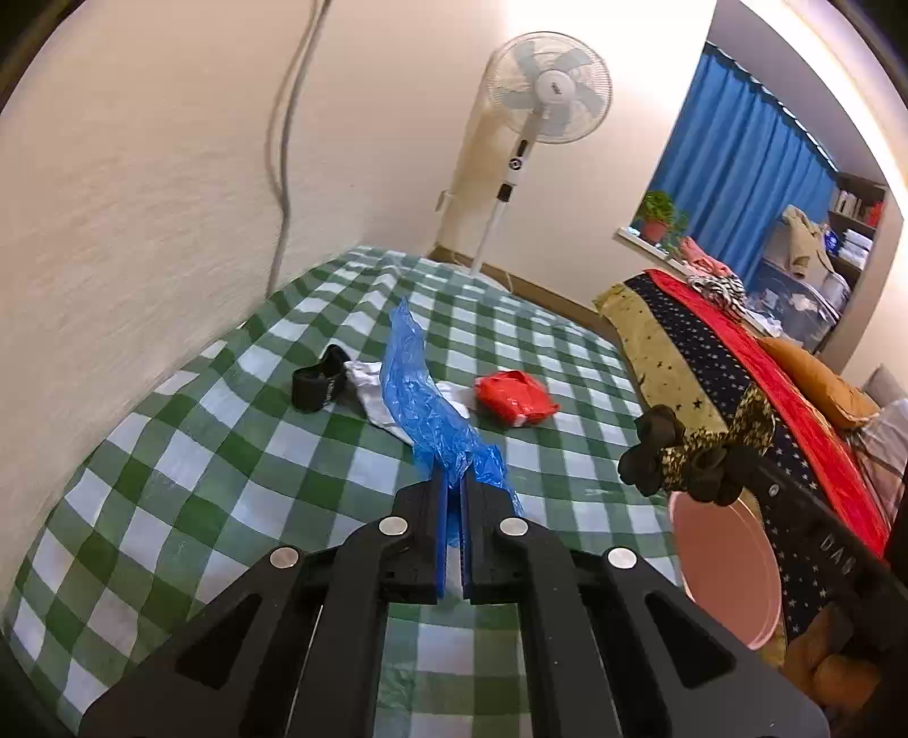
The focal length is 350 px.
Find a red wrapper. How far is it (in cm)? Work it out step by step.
Pixel: (512, 395)
Opposite edges: (491, 375), (541, 419)
Span in the image = sqrt((541 - 491)^2 + (419 - 375)^2) = 67 px
Real span ≈ 6.3 cm
Distance = focal length * real span / span in the image = 350 * 6.3 / 67 = 32.9 cm
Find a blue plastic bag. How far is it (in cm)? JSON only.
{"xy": [404, 370], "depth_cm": 15.0}
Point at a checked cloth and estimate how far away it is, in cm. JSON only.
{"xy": [213, 475], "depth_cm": 16.6}
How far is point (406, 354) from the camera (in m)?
0.153
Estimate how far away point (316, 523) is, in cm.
18.5
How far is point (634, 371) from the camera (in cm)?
83.3
